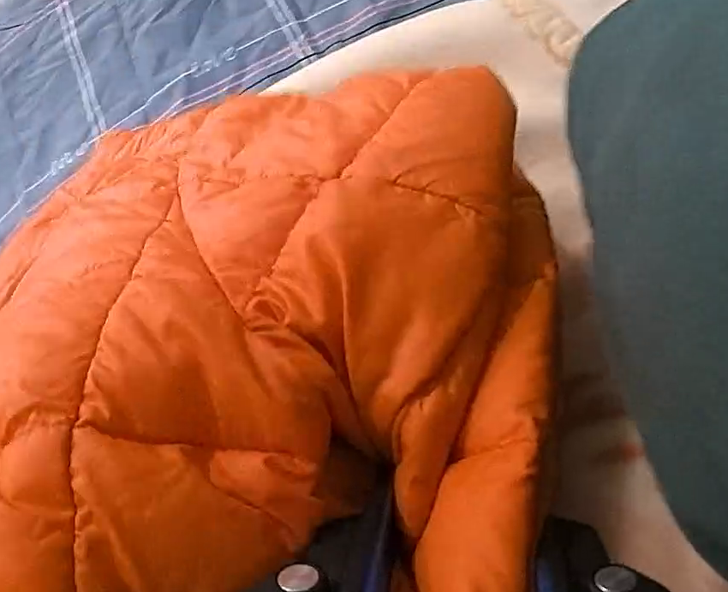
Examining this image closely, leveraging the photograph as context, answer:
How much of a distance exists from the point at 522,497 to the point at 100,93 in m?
0.85

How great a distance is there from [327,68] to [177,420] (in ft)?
1.19

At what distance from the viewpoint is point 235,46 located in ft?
2.33

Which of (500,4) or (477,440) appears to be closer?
(477,440)

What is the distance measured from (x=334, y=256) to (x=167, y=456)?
4.6 centimetres

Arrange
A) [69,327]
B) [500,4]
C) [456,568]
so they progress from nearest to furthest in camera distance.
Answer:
[456,568] < [69,327] < [500,4]

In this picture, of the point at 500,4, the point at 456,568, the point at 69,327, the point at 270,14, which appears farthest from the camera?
the point at 270,14

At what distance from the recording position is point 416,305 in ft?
0.31

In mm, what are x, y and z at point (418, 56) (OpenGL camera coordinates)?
(35, 188, -380)

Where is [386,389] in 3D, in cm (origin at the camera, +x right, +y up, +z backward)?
(0.4, -1.6, -9.0)

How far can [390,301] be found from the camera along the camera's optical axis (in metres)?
0.09

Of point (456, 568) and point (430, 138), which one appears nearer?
point (456, 568)

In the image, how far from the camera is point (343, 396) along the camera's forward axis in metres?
0.09

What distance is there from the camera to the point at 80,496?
75 mm

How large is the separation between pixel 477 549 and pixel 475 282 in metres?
0.05

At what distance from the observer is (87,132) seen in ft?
2.31

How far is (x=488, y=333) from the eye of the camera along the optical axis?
9.5 centimetres

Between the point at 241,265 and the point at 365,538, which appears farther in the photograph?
the point at 241,265

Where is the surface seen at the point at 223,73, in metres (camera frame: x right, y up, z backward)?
(-0.216, 0.324, -0.705)

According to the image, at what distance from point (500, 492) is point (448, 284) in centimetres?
3.8

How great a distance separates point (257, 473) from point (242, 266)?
0.131 ft

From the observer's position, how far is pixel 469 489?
3.16 inches

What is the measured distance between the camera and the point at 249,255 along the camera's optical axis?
0.10 m
